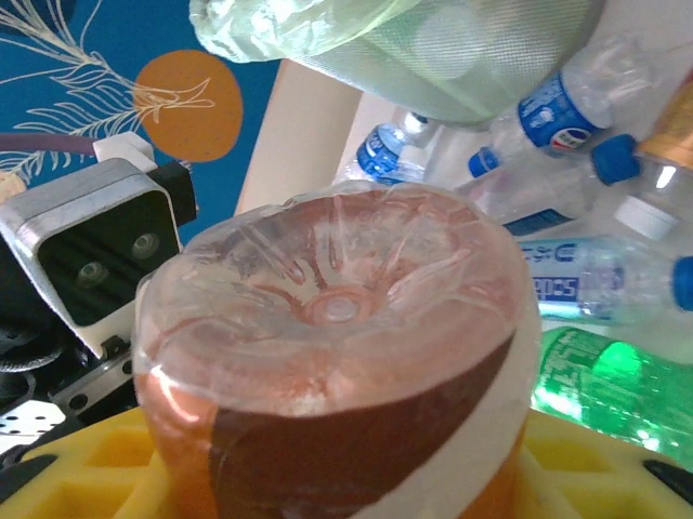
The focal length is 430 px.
From the camera's viewpoint, the farther of the spot at pixel column 51, row 93 and the spot at pixel column 617, row 327 is the spot at pixel column 51, row 93.
From the camera's viewpoint, the farther of the spot at pixel column 539, row 55 and the spot at pixel column 631, row 117 is the spot at pixel column 539, row 55.
From the camera's viewpoint, the farther of the spot at pixel column 256, row 152 and the spot at pixel column 584, row 193 is the spot at pixel column 256, row 152.
